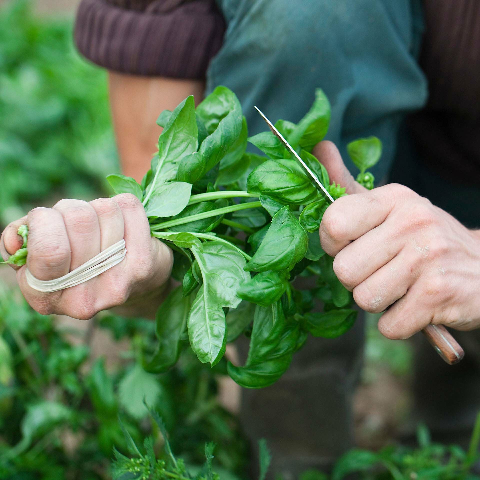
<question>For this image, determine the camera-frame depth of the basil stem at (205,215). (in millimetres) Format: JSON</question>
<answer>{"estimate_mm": 512}</answer>
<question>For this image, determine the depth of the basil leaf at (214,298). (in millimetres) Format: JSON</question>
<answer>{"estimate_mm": 490}</answer>
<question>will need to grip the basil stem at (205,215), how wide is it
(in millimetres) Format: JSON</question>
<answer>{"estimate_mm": 4}</answer>
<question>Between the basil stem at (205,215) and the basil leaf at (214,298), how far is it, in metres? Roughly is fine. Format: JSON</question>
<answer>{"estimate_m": 0.06}</answer>
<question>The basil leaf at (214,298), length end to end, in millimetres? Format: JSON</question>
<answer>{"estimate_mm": 84}</answer>
